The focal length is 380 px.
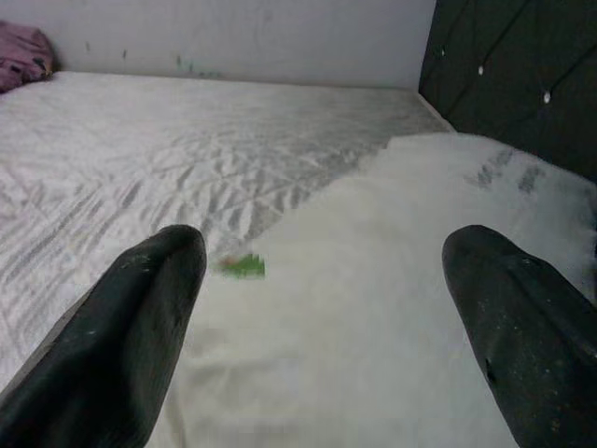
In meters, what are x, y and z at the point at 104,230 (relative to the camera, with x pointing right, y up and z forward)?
(-0.304, -0.006, 0.570)

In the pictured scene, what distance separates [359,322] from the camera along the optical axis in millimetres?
260

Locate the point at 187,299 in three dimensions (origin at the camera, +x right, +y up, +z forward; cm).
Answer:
(-2.9, -1.8, 9.3)

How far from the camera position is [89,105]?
102.3 centimetres

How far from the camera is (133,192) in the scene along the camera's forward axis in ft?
2.185

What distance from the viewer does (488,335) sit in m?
0.082

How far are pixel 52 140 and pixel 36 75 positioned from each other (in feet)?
1.672

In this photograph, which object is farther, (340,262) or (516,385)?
(340,262)

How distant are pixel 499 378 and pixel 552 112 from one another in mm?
730

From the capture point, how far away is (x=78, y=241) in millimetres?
544

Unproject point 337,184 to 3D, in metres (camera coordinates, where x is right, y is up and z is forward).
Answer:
(0.040, 0.048, 0.443)

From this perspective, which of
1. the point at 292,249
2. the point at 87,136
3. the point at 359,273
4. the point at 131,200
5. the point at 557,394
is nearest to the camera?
the point at 557,394

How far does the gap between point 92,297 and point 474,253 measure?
0.079 m

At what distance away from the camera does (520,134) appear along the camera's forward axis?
2.421 ft

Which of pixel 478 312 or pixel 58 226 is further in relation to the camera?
pixel 58 226

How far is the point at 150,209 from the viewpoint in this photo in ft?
2.050

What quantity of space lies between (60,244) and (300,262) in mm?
416

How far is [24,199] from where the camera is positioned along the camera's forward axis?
24.80 inches

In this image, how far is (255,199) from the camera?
2.212 feet

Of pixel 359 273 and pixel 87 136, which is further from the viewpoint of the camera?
pixel 87 136

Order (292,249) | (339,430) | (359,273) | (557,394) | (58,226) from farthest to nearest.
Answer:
1. (58,226)
2. (292,249)
3. (359,273)
4. (339,430)
5. (557,394)

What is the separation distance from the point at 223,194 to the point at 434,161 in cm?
38.0

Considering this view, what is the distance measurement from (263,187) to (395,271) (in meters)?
0.460
